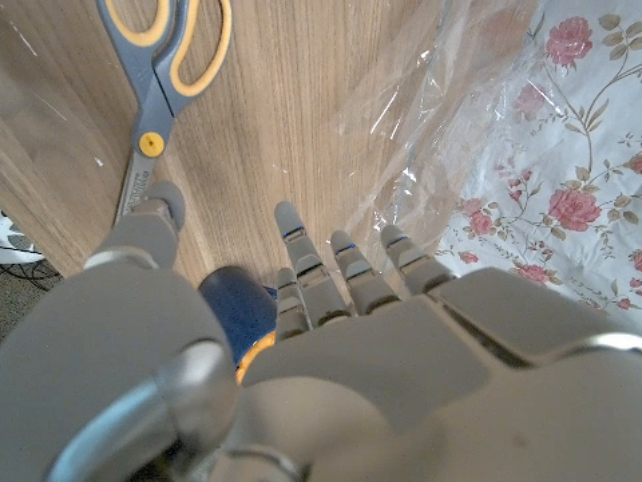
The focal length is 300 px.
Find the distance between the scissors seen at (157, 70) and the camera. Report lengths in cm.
about 18.7 cm
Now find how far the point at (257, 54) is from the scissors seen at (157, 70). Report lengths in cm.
about 8.5 cm
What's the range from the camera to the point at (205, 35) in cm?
about 20.6 cm
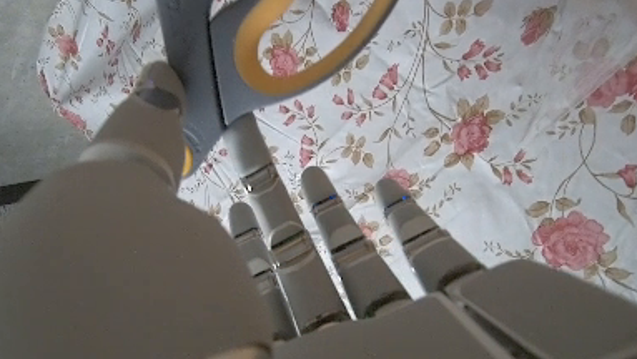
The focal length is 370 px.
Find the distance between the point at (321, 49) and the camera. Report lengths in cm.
about 68.5 cm
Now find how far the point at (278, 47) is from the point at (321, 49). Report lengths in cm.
about 8.1 cm
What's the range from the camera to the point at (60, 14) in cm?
about 91.5 cm
